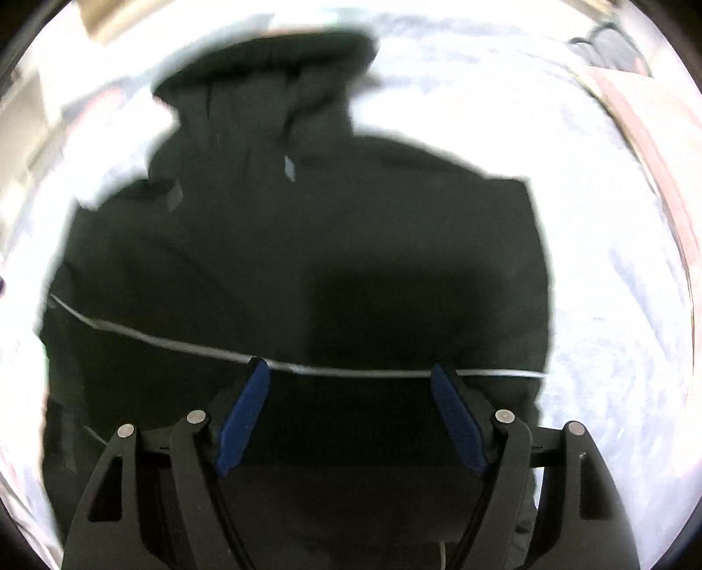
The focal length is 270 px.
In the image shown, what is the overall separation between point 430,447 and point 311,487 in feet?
0.249

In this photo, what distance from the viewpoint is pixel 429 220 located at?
0.178 meters

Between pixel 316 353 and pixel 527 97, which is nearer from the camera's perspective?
pixel 316 353

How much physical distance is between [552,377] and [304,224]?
209 mm

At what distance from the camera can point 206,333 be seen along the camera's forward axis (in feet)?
0.555

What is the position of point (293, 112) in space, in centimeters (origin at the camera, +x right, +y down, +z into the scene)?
(-5.4, -17.0, 21.4)

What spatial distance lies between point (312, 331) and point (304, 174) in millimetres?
123

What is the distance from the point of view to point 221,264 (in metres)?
0.184

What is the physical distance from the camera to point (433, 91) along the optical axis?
243 mm

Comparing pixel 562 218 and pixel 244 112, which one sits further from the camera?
pixel 244 112

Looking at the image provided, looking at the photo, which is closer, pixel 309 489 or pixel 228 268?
pixel 309 489

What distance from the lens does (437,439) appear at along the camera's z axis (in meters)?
0.134

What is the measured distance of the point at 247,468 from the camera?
5.33 inches

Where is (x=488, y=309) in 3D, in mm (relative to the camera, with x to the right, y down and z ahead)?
(89, 13, 156)

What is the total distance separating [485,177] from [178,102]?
364 mm

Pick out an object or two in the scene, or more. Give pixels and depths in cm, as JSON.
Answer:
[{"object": "thin shiny silver-grey reflective strip", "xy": [364, 373], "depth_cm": 15.2}]

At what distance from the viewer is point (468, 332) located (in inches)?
6.03

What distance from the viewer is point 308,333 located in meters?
0.163
